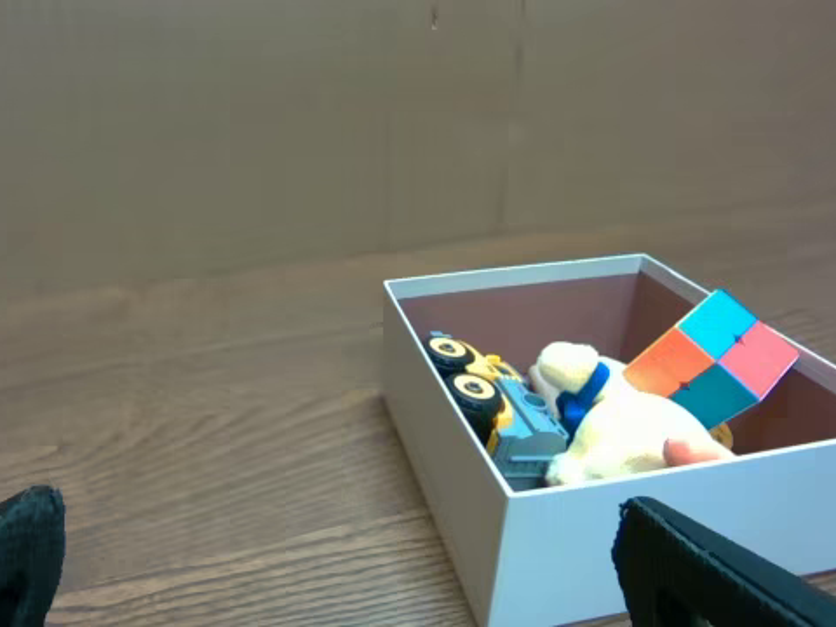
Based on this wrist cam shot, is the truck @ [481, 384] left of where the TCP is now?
no

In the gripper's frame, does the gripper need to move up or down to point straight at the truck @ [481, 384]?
down

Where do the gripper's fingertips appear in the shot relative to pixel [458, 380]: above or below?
below

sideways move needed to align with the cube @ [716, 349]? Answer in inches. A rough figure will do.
right by 7

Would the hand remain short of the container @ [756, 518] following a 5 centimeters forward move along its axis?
yes

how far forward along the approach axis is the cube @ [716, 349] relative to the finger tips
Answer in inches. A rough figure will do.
7

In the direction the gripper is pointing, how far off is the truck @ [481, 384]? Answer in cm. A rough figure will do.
19

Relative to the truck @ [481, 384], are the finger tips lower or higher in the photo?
lower

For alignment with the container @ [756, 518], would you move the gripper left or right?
right

